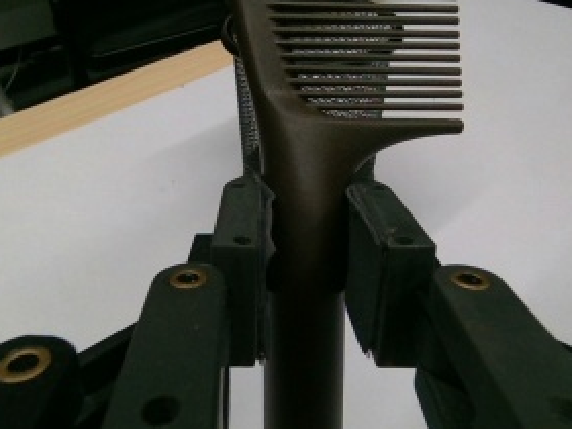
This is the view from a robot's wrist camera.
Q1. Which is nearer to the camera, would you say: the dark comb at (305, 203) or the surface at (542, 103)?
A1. dark comb at (305, 203)

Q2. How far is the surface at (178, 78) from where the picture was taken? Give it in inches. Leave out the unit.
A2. 16.8

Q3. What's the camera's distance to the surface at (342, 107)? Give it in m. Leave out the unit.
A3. 0.098

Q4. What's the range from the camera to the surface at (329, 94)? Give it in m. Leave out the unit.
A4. 0.098

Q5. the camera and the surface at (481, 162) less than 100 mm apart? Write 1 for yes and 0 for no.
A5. 0

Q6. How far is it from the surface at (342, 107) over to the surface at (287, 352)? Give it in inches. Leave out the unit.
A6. 2.2

